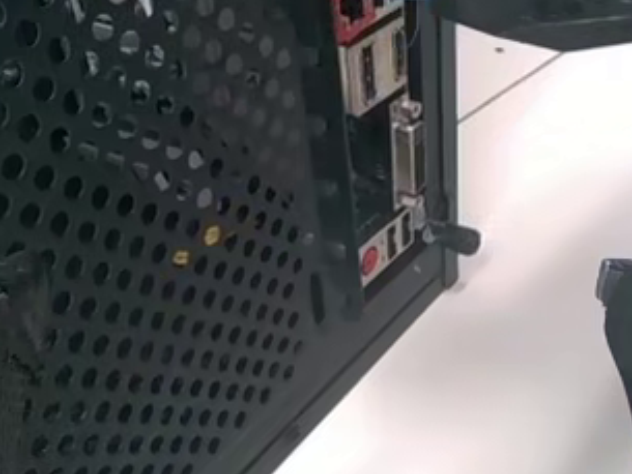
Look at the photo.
What depth would a depth sensor at the camera report for point (121, 119)?
about 15.8 centimeters

Is point (21, 282) out past 20 centimeters from the camera?
no

Could you estimate how far point (407, 110) is from the camera?
about 24.9 centimeters

Estimate the distance between the camera and point (286, 193).
about 20.9 centimeters

Does point (369, 437) sit beyond the 10 centimeters mark from the camera?
yes

Find the distance between point (85, 102) and the camera.
about 15.0 centimeters

the depth at point (181, 52)?
about 16.5 centimeters

